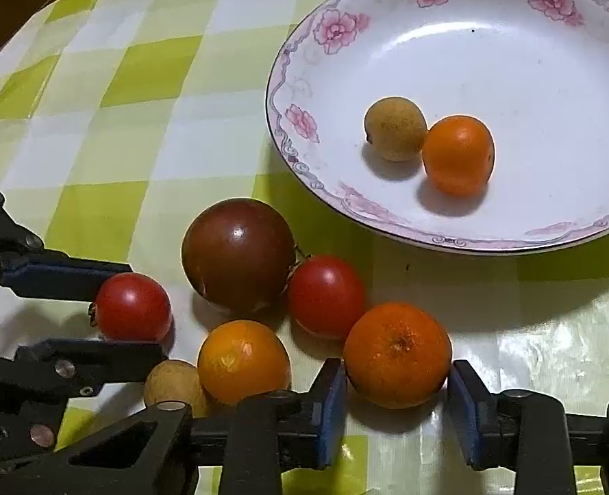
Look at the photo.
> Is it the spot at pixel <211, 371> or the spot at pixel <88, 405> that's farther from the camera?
The spot at pixel <88, 405> is further away.
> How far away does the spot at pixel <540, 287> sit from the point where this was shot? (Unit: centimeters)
It's 17.2 cm away.
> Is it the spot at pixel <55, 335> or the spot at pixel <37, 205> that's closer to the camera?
Looks like the spot at pixel <55, 335>.
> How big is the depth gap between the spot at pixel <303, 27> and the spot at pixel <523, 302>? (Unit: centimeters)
5.6 cm more distance.
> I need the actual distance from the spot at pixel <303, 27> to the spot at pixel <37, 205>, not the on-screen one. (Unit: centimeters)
Around 16.7 cm, point to point.
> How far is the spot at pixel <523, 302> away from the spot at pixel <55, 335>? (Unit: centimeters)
About 19.7 cm apart.
